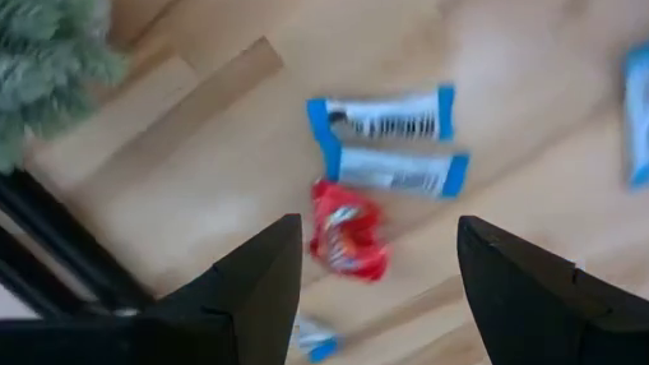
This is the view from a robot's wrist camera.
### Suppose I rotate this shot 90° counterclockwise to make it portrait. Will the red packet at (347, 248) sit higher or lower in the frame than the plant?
higher

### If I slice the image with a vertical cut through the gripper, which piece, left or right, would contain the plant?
left

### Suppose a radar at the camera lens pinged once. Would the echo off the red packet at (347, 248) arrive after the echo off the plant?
yes

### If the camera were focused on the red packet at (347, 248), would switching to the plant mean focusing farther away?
no

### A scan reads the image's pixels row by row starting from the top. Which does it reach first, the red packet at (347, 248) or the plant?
the plant

